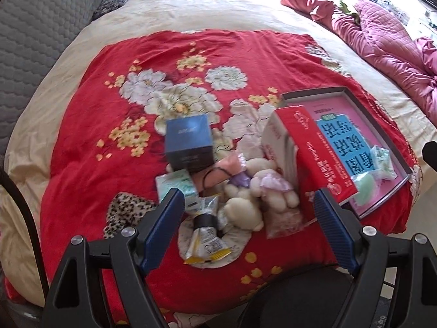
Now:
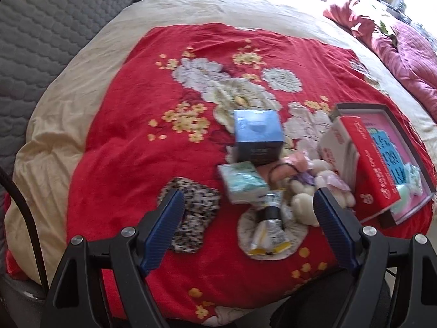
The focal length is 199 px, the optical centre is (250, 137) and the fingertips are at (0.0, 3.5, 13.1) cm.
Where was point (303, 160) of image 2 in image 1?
[235, 162]
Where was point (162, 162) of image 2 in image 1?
[109, 179]
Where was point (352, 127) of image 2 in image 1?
[290, 119]
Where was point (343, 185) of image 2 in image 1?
[282, 185]
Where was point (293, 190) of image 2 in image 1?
[228, 195]
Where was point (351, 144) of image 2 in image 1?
[288, 138]
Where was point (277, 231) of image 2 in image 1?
[211, 239]
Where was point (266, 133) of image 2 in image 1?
[195, 140]
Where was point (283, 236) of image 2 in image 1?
[219, 244]
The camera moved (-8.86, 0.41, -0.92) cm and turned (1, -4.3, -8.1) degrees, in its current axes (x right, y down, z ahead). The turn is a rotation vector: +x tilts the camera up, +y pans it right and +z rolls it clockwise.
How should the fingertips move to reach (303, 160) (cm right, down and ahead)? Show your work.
Same point in image 1: (235, 162)
Lens distortion: small
Without the rotation = (235, 162) rotated by (-1, 4.3, 8.1) degrees = (246, 164)
Shift in x = 246 - 303 = -57 px
Pixels from centre = 246 - 250 = -4 px
Depth = (focal length * move right - pixels from centre * move ahead) / shift = (199 * (-8.86) - (-4) * (-0.92)) / (-57) = (-1763.14 - 3.68) / (-57) = -1766.82 / (-57) = 31.0 cm
Right of the camera ≈ 8.5 cm
Down from the camera ≈ 3.7 cm
Offset = (right, down, depth) - fingertips = (8.5, 3.7, 31.0) - (0.0, 3.5, 13.1) = (8.5, 0.2, 17.9) cm
If I closed now, would that point be between the fingertips? no
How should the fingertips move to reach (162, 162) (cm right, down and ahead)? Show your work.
Same point in image 1: (109, 179)
Lens distortion: too large to triangulate
Depth by eye ≈ 29.8 cm
Right of the camera ≈ -14.1 cm
Down from the camera ≈ 4.0 cm
Offset = (right, down, depth) - fingertips = (-14.1, 4.0, 29.8) - (0.0, 3.5, 13.1) = (-14.1, 0.5, 16.7) cm
If I closed now, would that point be between the fingertips? no
